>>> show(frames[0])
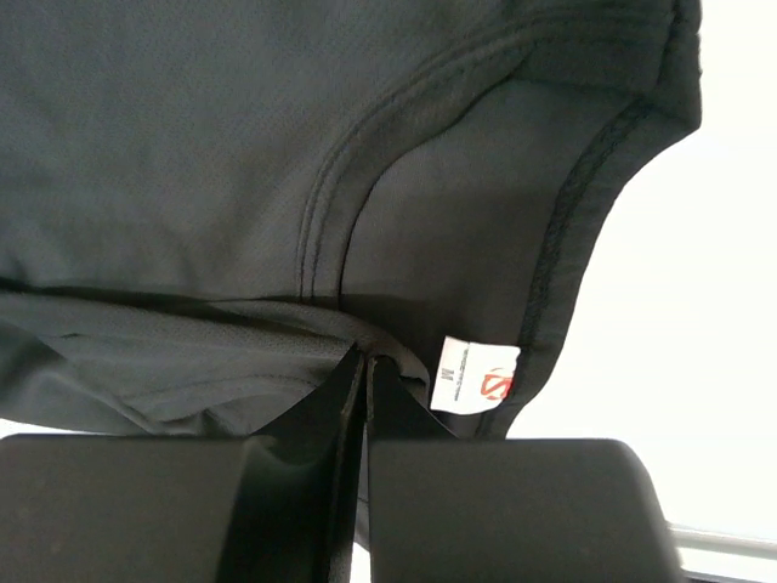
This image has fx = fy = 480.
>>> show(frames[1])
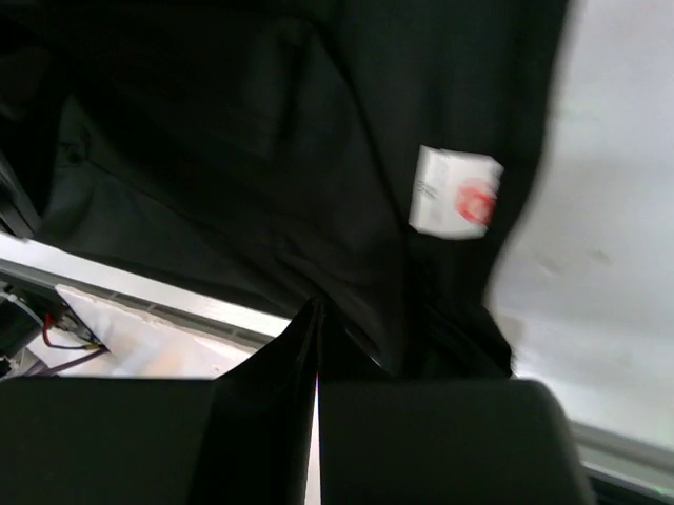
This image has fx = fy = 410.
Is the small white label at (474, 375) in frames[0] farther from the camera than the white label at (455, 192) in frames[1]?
Yes
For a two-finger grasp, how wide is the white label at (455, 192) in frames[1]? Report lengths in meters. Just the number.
0.028
